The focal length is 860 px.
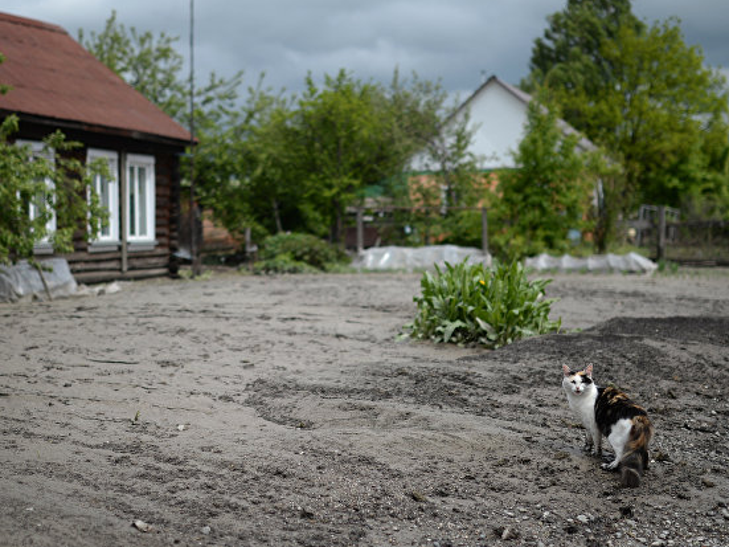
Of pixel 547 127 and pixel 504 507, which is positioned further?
pixel 547 127

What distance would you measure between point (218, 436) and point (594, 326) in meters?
6.46

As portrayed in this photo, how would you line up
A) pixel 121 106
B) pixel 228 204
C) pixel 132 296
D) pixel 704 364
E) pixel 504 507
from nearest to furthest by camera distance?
pixel 504 507, pixel 704 364, pixel 132 296, pixel 121 106, pixel 228 204

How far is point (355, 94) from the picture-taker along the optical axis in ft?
76.5

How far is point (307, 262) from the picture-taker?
71.2 feet

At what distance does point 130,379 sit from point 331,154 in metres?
17.0

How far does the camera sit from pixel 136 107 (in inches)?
725

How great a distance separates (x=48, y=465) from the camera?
14.9ft

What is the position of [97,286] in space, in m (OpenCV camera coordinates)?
(-4.91, 0.25, 15.51)

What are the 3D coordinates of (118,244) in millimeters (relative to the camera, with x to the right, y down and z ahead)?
(-4945, -584, 16975)

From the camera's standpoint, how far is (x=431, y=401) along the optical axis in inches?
252

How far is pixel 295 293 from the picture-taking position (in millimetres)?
15374

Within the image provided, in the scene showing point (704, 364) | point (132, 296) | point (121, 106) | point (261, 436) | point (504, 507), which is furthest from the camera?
point (121, 106)

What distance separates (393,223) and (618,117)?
52.4ft

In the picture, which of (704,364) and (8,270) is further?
(8,270)

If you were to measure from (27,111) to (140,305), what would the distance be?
395 centimetres

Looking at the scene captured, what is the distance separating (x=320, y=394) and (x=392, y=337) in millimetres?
3035

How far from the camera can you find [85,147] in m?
15.8

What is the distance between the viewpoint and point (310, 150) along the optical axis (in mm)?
23541

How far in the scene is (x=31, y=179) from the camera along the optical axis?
12.4m

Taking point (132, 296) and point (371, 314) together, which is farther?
point (132, 296)

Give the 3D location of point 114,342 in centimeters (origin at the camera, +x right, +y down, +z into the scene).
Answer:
(-263, 72, 889)

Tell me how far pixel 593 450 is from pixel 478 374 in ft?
6.96
